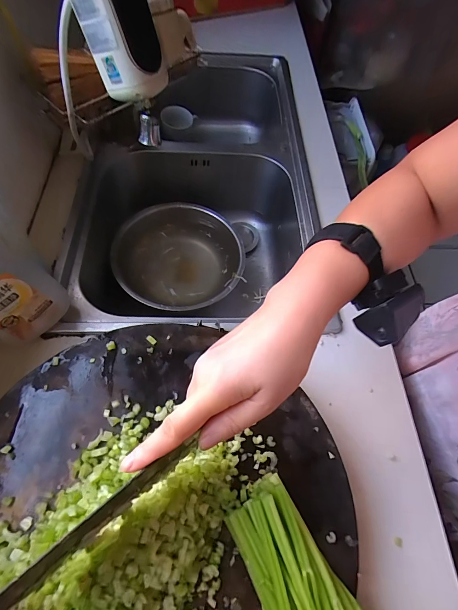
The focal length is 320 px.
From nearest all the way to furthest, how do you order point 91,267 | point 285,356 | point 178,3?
1. point 285,356
2. point 91,267
3. point 178,3

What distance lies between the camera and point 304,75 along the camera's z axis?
2.306 ft

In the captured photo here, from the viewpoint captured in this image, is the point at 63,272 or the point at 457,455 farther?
the point at 63,272

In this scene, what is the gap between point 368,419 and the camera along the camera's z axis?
410mm

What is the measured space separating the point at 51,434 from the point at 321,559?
0.931 ft

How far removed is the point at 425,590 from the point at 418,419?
0.642ft

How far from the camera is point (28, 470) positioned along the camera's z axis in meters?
0.32

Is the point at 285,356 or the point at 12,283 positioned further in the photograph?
the point at 12,283

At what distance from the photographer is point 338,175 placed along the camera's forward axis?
0.61 meters

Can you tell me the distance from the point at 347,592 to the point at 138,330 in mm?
327

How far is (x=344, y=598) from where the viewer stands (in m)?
0.28

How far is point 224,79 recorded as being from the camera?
0.81 m

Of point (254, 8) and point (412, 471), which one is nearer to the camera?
point (412, 471)

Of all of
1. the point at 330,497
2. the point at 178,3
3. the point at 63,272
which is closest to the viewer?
the point at 330,497

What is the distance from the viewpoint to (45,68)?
16.65 inches

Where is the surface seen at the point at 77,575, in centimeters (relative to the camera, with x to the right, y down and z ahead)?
(-12.1, 21.6, 25.8)

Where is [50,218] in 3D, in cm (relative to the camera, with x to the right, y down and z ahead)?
(-29.4, -14.3, 53.4)

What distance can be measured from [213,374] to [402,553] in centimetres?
31.4

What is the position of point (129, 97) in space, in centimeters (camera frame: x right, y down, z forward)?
(-11.1, -23.3, 36.2)

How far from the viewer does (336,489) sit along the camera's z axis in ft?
1.07

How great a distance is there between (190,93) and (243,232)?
14.57 inches

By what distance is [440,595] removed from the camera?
1.034 ft

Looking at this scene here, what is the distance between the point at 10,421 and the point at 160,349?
0.554 feet
